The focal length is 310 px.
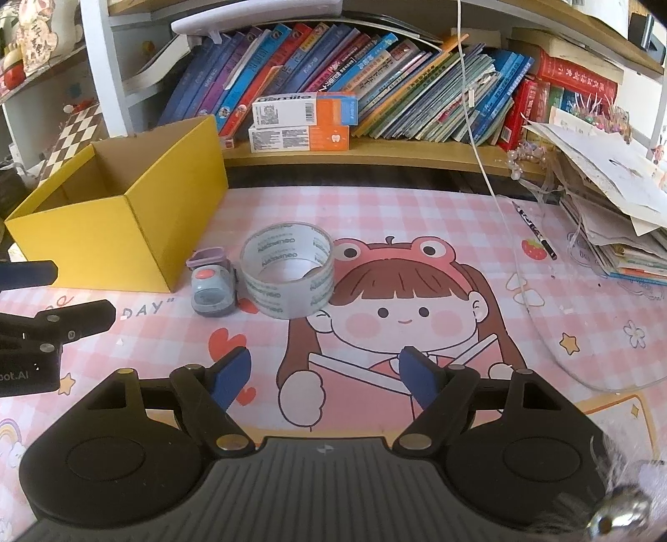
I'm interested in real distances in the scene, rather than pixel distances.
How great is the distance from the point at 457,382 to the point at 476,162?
1.411 feet

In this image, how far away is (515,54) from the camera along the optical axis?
1.082 ft

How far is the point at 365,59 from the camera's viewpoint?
0.36 metres

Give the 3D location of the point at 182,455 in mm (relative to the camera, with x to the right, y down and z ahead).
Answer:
(-28, 35, 50)

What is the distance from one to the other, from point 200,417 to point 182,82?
1.726 feet

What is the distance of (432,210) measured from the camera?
379 mm

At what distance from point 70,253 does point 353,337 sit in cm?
31.0

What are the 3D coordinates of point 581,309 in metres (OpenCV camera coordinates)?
(0.282, 0.034, 0.252)

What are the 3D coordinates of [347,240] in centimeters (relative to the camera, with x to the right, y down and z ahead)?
(2.6, -4.1, 34.0)

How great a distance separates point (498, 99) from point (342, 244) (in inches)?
14.35

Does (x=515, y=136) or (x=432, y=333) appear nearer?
(x=432, y=333)

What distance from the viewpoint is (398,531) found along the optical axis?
0.04m

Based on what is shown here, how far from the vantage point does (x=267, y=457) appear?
5.2 cm

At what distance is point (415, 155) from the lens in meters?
0.41

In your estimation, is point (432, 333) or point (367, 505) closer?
point (367, 505)

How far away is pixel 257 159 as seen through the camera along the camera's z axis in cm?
42.7

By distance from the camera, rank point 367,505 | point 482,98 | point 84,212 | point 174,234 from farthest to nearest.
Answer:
point 482,98 → point 174,234 → point 84,212 → point 367,505

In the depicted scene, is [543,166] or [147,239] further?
[543,166]

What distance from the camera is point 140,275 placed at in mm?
274

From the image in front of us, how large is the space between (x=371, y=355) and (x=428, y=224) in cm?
19.5

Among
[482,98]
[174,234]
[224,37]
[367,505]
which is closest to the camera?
[367,505]

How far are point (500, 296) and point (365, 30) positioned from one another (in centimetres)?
39.3

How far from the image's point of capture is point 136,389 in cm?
7.0
